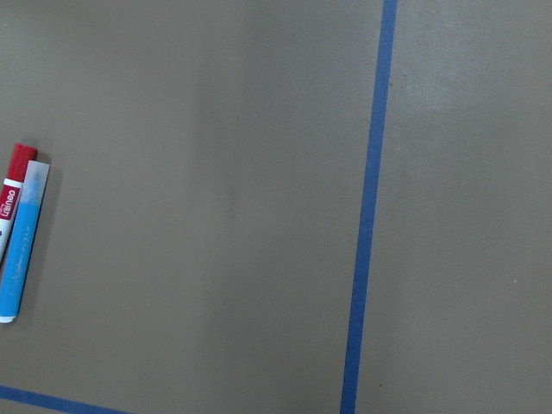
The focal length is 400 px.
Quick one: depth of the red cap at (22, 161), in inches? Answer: 13.0 in.
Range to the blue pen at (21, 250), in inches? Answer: 12.7 in.
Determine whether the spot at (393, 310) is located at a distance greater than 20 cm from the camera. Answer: Yes.
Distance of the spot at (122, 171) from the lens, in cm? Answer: 32.7 cm.
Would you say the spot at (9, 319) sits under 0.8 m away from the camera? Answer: Yes.
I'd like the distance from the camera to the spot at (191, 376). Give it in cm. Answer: 30.0 cm.
